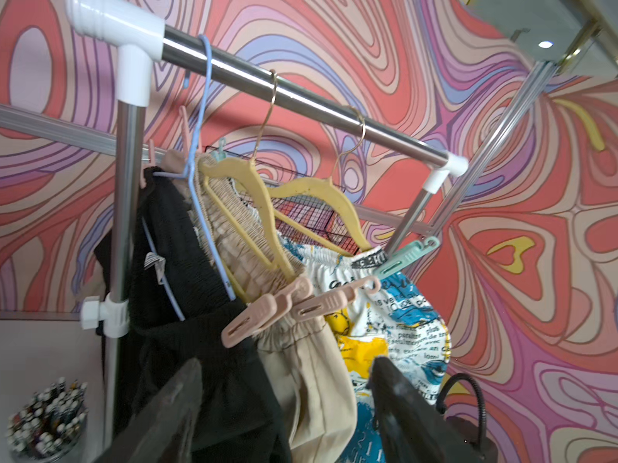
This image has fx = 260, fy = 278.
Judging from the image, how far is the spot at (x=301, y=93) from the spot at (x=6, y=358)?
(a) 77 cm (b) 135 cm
a
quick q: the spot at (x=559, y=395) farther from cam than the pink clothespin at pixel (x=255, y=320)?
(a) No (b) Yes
b
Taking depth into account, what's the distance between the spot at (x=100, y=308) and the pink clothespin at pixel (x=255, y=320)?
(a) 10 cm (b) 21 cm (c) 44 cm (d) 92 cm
b
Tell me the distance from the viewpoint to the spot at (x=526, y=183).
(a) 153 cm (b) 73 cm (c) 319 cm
b
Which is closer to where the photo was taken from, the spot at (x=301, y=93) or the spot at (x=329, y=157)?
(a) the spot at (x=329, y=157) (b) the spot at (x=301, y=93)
b
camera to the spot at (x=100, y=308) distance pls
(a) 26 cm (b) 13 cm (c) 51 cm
a
